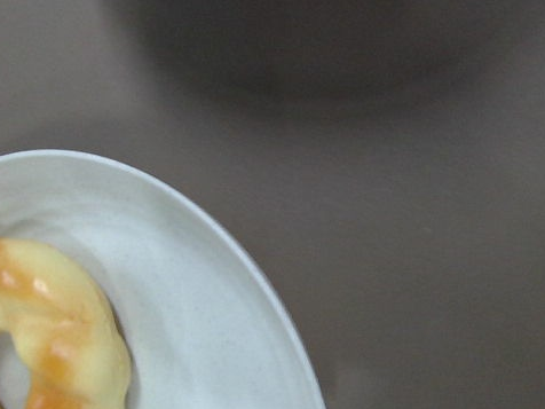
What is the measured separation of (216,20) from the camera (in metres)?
0.20

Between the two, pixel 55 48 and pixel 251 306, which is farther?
pixel 55 48

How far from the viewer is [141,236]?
194 mm

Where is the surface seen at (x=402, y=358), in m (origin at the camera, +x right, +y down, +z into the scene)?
(0.047, 0.056, 0.192)

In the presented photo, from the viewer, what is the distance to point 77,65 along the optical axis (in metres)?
0.21

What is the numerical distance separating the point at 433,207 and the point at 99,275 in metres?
0.13

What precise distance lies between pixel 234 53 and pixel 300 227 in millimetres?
71

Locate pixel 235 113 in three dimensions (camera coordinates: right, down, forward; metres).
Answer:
(-0.014, -0.035, 0.202)

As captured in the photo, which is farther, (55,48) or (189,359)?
(55,48)

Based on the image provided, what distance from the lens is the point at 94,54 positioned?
211 millimetres

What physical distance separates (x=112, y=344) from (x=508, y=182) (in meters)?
0.15

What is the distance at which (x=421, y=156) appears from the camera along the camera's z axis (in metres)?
0.19

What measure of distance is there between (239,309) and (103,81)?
0.10 m

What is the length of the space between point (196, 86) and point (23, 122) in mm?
74

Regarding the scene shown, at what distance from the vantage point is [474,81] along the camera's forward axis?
0.19 metres

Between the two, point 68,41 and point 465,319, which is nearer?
point 465,319

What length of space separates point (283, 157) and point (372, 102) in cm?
3.9

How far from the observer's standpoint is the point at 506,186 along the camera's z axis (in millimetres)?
185

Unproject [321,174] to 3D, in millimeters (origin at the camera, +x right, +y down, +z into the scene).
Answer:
(18, -11, 196)

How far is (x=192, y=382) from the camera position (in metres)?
0.19

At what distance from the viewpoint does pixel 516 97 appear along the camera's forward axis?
18.4cm
